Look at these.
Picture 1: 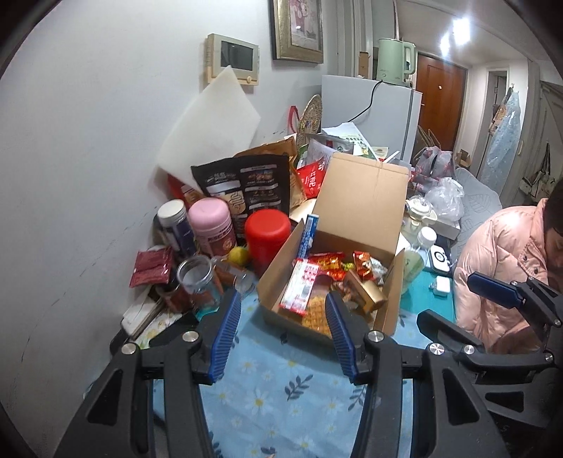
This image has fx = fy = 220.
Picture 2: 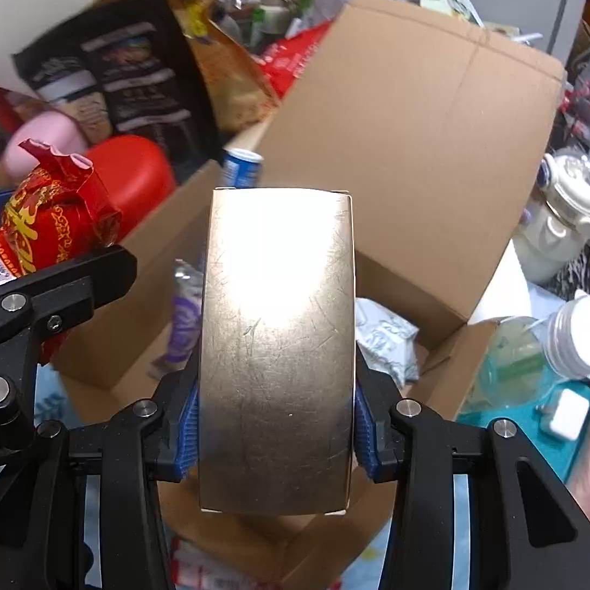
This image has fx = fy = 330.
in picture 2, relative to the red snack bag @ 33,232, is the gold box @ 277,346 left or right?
right
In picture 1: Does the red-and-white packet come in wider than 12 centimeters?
no
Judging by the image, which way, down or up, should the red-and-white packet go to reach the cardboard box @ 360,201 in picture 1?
up
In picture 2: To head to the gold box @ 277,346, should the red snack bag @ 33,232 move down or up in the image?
down
